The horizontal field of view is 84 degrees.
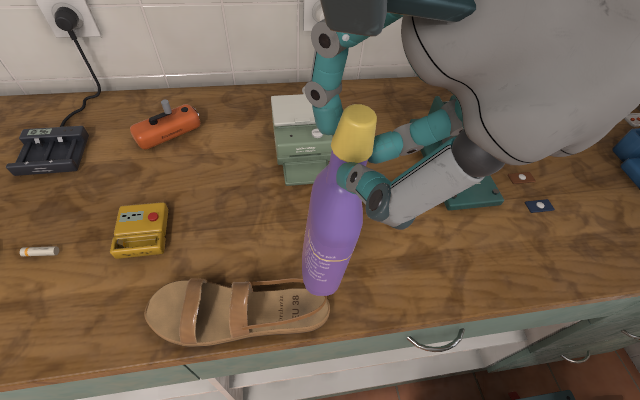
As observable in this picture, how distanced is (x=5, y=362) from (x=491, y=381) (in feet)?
4.632

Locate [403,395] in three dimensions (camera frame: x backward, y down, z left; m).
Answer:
(-1.256, 0.695, -0.297)

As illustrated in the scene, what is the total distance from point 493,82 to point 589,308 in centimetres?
74.4

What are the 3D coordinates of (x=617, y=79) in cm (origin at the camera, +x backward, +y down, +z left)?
(-12.1, -4.1, -10.2)

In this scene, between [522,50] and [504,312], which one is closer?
[522,50]

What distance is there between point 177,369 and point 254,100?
0.564m

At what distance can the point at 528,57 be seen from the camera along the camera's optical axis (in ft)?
0.403

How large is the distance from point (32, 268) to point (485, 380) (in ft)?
4.628

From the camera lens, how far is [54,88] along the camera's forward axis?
0.785m

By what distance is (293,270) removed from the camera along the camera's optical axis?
0.567 metres

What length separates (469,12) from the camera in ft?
0.391

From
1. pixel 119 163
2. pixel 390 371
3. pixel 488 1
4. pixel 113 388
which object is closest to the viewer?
pixel 488 1

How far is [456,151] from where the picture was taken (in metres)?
0.155

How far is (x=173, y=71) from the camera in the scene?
79.7 cm

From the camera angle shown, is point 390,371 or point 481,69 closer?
point 481,69

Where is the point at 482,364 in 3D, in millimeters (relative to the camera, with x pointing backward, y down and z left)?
(-1242, 578, -571)

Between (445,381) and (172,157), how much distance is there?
1.213m

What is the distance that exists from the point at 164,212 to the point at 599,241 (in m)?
0.765

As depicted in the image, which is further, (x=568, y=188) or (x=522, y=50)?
(x=568, y=188)

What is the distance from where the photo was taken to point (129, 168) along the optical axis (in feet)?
2.209

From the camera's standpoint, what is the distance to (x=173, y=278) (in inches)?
21.55

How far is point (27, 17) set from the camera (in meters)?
0.666

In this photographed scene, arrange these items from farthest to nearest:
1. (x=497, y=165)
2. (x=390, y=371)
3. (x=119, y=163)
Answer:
(x=390, y=371)
(x=119, y=163)
(x=497, y=165)
